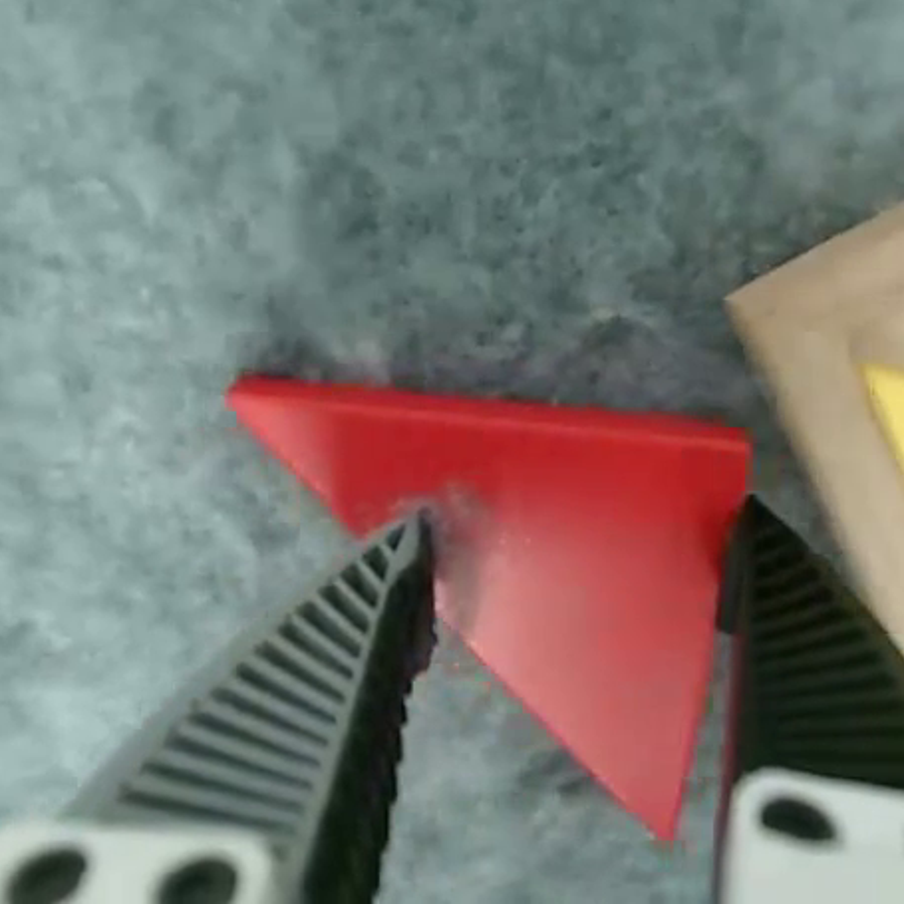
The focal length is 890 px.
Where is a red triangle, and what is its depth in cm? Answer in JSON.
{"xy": [591, 515], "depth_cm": 12.1}
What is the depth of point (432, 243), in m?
0.110
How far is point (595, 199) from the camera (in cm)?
10.9
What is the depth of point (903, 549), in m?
0.121
